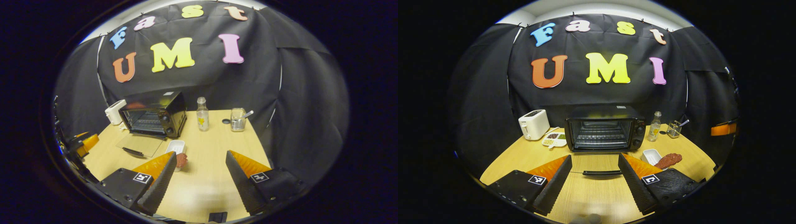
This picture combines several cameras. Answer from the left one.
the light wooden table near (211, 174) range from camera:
28.0 centimeters
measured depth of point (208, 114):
48.2 centimeters
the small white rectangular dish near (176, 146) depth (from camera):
40.6 centimeters
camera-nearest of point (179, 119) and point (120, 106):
point (179, 119)
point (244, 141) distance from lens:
40.7 centimeters
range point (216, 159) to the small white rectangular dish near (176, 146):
18.1 centimeters
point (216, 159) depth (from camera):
34.1 centimeters
